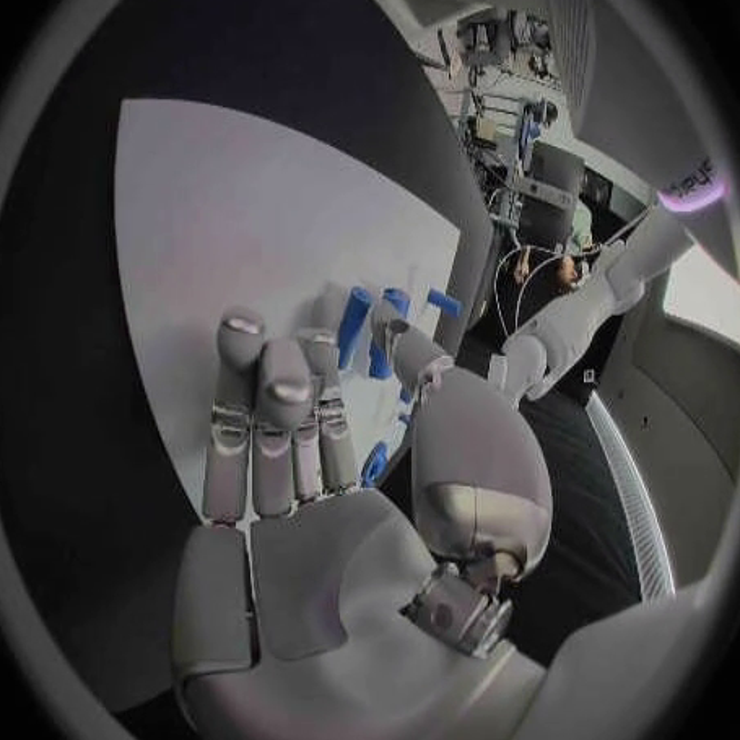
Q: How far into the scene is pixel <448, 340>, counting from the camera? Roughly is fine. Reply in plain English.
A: The depth of pixel <448, 340> is 0.50 metres.
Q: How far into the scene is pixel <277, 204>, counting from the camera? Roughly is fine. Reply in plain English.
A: The depth of pixel <277, 204> is 0.09 metres.
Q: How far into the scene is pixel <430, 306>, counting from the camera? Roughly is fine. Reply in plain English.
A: The depth of pixel <430, 306> is 0.29 metres.
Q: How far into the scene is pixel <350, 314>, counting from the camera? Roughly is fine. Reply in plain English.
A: The depth of pixel <350, 314> is 0.14 metres.
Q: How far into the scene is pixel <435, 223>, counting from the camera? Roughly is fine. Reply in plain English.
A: The depth of pixel <435, 223> is 0.22 metres.
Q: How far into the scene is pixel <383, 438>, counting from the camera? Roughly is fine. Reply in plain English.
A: The depth of pixel <383, 438> is 0.34 metres.
